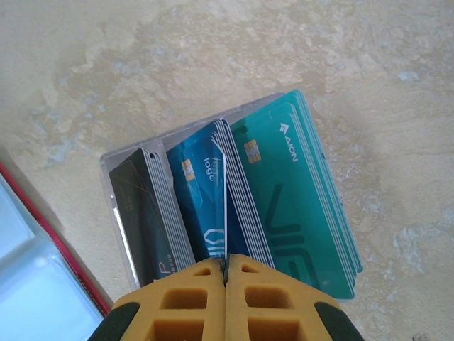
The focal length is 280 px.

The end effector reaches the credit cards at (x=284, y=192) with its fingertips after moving 1.0 inches right, 0.1 inches up and 1.7 inches forward.
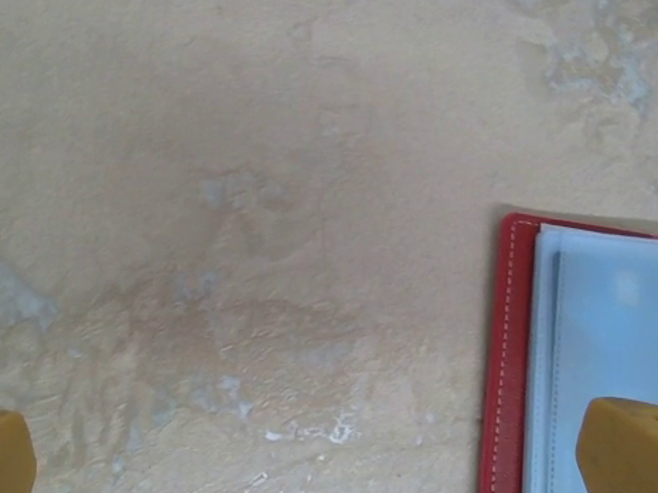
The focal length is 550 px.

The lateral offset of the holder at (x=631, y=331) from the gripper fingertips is 4.3 inches right.
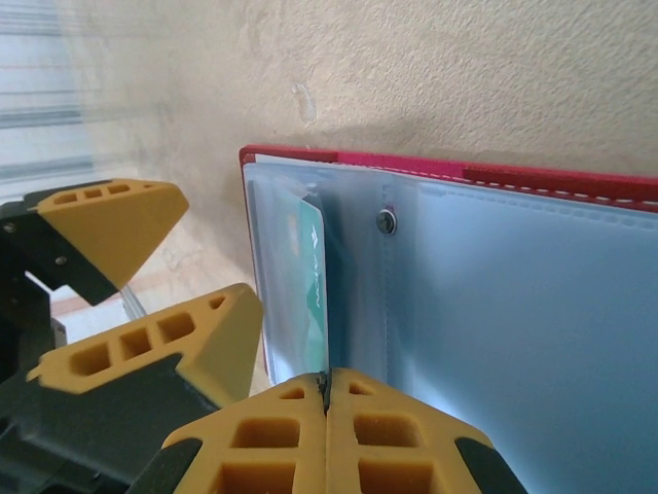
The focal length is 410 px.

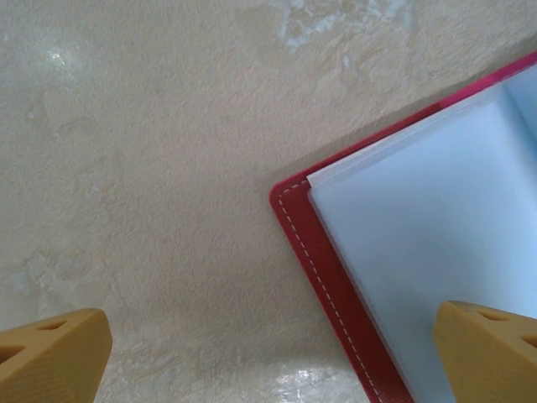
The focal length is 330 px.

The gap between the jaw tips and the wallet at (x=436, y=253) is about 2.2 inches.
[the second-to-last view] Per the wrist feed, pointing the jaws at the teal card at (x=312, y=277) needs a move up.
